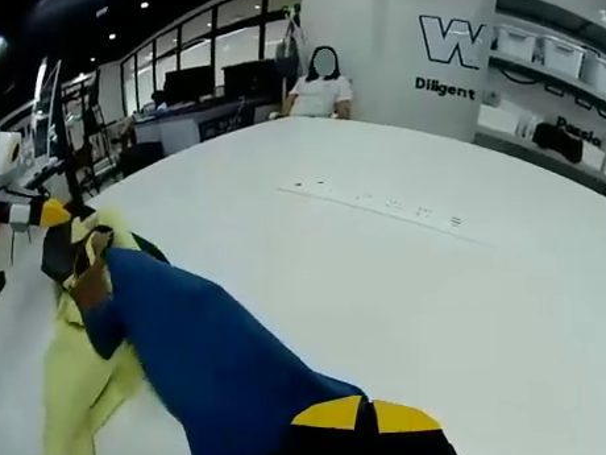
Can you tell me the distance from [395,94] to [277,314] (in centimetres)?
249.8

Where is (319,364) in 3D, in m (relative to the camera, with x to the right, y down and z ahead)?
(0.008, 0.088, 0.165)

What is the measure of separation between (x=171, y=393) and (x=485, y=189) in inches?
20.31

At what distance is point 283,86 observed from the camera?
7.503 ft

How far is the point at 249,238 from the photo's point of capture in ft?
0.985

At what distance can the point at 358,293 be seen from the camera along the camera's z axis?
0.219 metres

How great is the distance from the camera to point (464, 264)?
0.790 ft

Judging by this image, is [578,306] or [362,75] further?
[362,75]

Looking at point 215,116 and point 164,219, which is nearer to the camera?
point 164,219

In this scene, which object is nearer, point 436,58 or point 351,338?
point 351,338

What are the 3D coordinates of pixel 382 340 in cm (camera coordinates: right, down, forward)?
(5.4, 7.9, 17.6)

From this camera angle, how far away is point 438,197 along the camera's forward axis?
37.5cm

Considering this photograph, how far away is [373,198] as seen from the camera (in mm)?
367

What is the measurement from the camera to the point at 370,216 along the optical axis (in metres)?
0.326

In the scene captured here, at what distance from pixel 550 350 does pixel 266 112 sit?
97.35 inches

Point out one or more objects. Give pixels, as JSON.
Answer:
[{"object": "garment", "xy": [216, 356]}]

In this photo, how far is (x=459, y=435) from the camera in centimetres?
10.7

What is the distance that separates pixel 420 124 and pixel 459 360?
2.451 m
